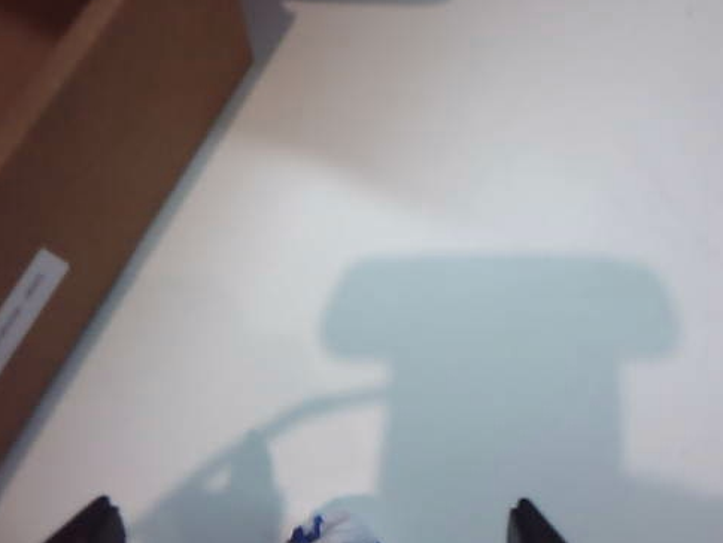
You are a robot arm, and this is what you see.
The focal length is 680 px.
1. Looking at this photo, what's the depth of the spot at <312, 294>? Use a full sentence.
The distance from the camera to the spot at <312, 294> is 17.1cm.
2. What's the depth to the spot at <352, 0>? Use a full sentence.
In camera coordinates, the spot at <352, 0> has a depth of 19.5cm.
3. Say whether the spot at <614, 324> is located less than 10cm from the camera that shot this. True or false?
False.
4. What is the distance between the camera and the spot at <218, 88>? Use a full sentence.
The distance between the lens and the spot at <218, 88> is 17.8cm.
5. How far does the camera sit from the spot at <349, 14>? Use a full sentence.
The camera sees the spot at <349, 14> at a depth of 19.4cm.
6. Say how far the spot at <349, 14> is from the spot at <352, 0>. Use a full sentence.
The estimated distance from the spot at <352, 0> to the spot at <349, 14> is 0.5cm.
